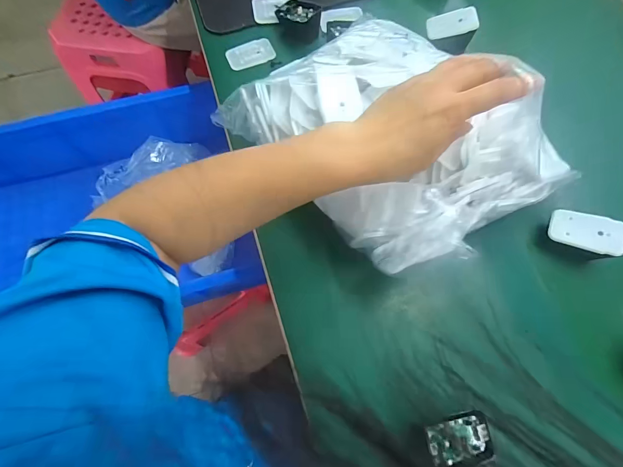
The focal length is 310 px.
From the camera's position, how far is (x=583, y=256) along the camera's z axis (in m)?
0.379

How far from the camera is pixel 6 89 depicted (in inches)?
51.45

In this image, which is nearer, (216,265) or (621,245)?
(621,245)

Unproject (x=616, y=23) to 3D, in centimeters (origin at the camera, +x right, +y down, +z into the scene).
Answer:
(52.1, -35.8, 53.0)

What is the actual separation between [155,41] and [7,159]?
16.26 inches

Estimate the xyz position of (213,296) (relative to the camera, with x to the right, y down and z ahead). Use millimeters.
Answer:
(-192, 124, 607)

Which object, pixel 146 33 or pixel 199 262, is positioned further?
pixel 146 33

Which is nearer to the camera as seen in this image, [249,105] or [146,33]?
[249,105]

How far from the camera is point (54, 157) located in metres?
0.647

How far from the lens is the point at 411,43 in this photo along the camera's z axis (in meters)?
0.344

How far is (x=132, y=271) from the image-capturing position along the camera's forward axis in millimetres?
194

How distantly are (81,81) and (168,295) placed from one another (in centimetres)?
93.4

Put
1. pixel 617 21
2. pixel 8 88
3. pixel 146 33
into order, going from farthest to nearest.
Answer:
pixel 8 88 → pixel 146 33 → pixel 617 21

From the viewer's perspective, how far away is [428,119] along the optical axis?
0.220m

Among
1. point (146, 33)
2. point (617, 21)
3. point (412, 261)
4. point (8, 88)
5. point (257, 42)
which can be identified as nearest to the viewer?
point (412, 261)

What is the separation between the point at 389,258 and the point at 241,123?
213mm

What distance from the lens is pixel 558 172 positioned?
0.339 m

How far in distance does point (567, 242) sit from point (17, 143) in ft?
2.881

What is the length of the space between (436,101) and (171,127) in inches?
24.20

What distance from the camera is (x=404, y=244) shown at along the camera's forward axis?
0.290 m

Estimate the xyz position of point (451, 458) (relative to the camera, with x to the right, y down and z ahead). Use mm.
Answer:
(124, 201, 277)

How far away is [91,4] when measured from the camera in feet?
2.632

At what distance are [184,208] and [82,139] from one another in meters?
0.602
